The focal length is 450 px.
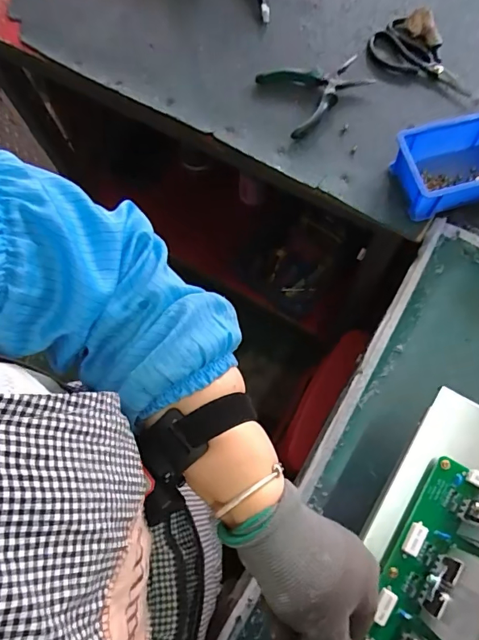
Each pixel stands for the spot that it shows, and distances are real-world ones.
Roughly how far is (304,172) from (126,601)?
0.527m

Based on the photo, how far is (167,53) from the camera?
0.694 m

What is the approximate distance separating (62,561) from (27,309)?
0.412ft

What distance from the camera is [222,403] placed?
28.8 centimetres

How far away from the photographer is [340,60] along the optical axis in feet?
2.200

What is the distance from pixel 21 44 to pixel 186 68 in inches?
9.76

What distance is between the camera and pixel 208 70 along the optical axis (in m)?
0.680

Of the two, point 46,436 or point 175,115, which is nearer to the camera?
point 46,436

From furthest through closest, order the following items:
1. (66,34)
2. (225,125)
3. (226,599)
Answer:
(66,34) → (225,125) → (226,599)

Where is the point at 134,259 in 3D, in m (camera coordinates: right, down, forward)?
(-0.063, -0.034, 0.287)

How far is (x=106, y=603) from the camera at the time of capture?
0.203 m

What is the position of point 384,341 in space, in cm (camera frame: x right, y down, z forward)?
(17.2, 2.9, 51.6)

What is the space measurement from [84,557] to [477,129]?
0.650m

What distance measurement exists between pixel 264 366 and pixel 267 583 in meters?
1.034

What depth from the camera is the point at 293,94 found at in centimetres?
66.4

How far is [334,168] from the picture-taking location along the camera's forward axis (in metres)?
0.615

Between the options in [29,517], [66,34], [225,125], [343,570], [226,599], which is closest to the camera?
[29,517]

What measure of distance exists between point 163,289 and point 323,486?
0.299 m

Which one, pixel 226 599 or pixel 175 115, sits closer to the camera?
pixel 226 599

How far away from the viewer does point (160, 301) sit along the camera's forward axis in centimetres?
28.0

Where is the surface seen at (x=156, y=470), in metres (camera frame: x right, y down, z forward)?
(-0.056, 0.106, 0.304)

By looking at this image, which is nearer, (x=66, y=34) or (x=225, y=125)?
(x=225, y=125)

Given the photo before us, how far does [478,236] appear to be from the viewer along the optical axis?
569 millimetres
